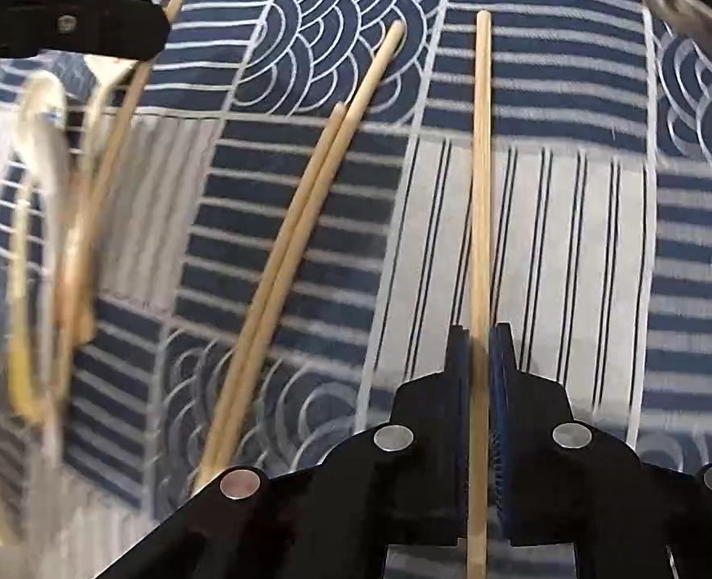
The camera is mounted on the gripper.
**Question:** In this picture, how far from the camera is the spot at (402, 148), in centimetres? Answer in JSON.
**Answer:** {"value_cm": 14.8}

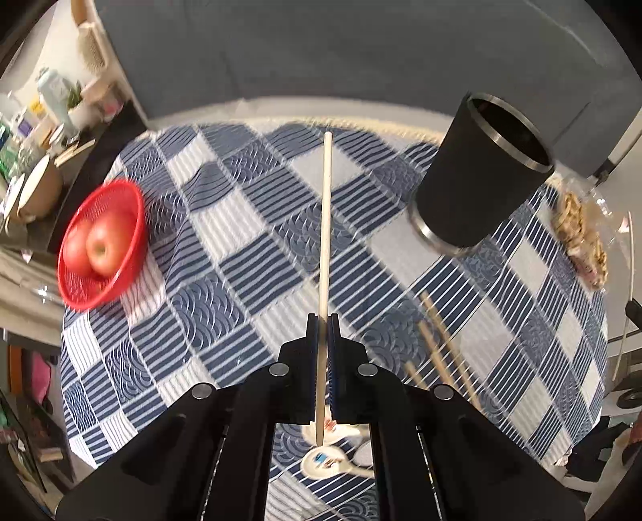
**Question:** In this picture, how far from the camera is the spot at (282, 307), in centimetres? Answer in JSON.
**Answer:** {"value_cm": 24.8}

